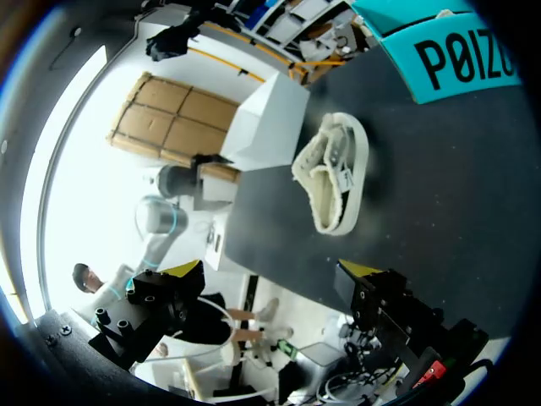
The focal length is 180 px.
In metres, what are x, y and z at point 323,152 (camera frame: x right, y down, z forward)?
(0.107, -0.098, 0.343)

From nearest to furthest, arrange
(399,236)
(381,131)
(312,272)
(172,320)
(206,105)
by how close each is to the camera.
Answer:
1. (172,320)
2. (399,236)
3. (381,131)
4. (312,272)
5. (206,105)

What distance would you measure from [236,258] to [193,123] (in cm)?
131.4

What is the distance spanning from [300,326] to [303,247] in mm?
1172

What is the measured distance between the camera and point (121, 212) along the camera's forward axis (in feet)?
3.796

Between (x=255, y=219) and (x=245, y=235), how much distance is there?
3.33 inches

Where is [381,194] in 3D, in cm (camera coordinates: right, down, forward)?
(19.2, -1.0, 26.7)

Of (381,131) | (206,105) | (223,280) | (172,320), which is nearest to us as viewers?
(172,320)

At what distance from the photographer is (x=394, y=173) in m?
0.252

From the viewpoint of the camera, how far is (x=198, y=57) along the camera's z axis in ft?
4.964

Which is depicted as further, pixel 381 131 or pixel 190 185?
pixel 190 185

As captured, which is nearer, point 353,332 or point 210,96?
point 353,332

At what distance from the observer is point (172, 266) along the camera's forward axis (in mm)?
1386

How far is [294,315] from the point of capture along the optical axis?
4.059 feet

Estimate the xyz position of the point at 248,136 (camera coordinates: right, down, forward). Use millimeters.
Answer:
(-103, -295, 783)

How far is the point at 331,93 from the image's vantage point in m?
0.448

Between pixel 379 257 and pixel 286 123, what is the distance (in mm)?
445

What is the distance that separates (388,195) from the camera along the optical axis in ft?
0.837

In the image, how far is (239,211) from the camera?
2.512 ft

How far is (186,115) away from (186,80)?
548 millimetres

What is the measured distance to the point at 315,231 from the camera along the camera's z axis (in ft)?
1.244

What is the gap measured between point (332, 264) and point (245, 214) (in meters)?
0.452

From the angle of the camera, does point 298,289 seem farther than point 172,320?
Yes
